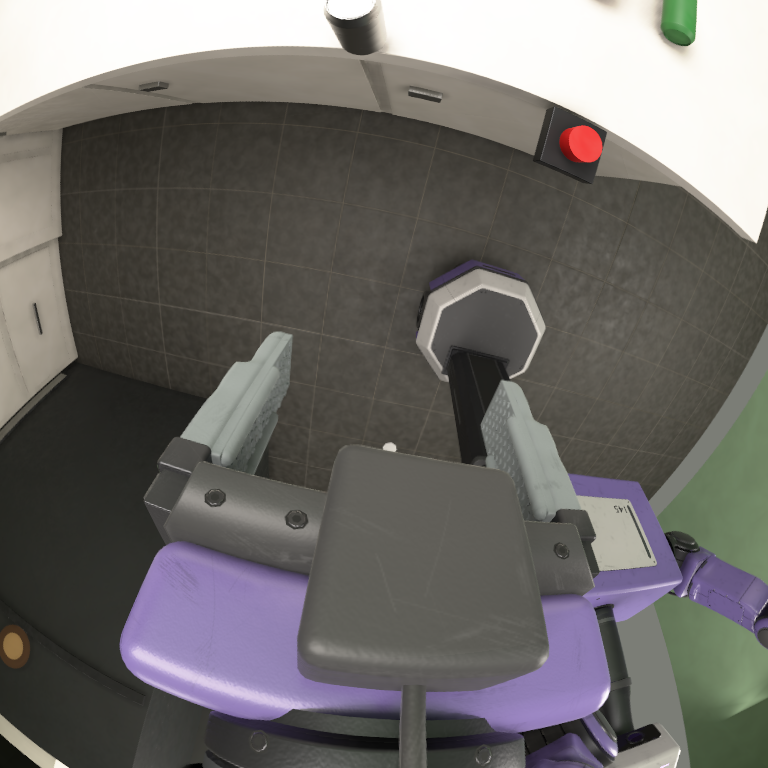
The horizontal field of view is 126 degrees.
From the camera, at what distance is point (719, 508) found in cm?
166.1

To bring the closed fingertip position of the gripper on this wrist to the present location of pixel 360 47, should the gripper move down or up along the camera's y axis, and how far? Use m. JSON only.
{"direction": "up", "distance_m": 0.427}

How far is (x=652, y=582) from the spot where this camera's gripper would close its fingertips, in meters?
0.553

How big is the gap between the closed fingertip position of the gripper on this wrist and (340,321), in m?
1.424

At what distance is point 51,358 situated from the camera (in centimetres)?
146.8

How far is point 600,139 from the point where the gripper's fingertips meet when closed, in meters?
0.457

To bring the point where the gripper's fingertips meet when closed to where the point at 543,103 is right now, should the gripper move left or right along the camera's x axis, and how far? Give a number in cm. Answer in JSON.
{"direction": "right", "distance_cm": 23.5}

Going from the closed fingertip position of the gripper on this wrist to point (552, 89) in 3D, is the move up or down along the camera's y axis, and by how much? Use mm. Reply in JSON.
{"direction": "up", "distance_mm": 424}

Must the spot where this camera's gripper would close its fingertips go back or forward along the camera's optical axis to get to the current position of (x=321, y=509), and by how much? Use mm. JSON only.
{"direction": "back", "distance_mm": 90}

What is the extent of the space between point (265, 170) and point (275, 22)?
3.272 ft

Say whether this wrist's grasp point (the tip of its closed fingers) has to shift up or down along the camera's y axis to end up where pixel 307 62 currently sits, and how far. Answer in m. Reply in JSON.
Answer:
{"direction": "up", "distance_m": 0.681}

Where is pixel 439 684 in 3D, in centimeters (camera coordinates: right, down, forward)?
(0.7, 3.9, 3.3)

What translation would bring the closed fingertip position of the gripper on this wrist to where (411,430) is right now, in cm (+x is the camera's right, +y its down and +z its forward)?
(14.4, 25.1, 170.6)

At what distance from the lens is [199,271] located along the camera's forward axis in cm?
142.6

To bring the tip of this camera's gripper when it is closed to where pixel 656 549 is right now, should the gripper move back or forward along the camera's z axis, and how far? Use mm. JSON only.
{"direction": "forward", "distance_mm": 260}

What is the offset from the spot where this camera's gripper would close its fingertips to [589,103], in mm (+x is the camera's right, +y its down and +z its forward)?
(301, -416, 175)

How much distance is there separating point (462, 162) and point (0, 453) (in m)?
2.663

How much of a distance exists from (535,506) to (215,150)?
64.07 inches

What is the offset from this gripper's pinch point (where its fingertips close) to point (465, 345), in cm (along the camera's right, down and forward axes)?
(30.5, -14.5, 113.3)

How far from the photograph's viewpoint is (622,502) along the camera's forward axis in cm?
50.3
